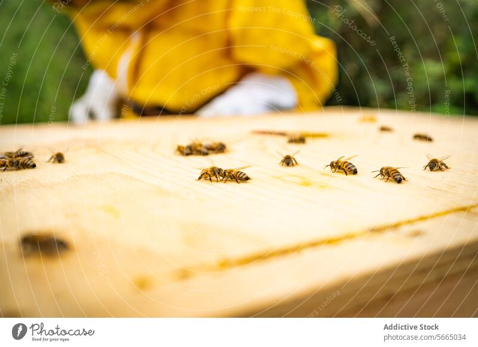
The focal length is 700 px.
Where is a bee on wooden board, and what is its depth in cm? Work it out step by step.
Pixel: (42, 245)
Opposite edges: (20, 244), (67, 245)
Apparent span = √((67 − 20)² + (245 − 244)²) = 47 px
Physical span ≈ 1.4 cm
Distance = focal length × physical span / apparent span = 700 × 1.4 / 47 = 20.9 cm
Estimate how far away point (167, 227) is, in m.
0.216
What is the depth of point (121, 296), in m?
0.191
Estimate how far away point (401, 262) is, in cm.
20.5
